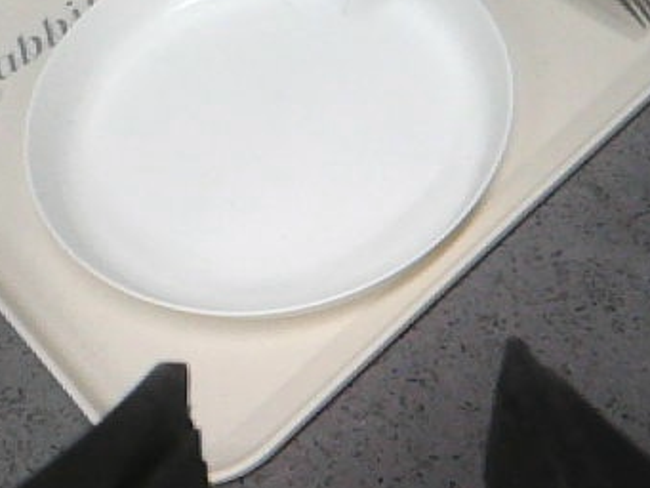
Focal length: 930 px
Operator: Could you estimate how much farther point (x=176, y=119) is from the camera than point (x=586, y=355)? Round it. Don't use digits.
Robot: Three inches
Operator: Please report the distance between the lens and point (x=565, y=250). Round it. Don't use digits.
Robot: Thirteen inches
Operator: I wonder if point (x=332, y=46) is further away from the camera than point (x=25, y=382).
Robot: Yes
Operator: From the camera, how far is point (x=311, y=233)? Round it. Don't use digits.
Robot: Thirteen inches
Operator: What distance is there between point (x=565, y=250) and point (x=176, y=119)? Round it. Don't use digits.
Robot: Six inches
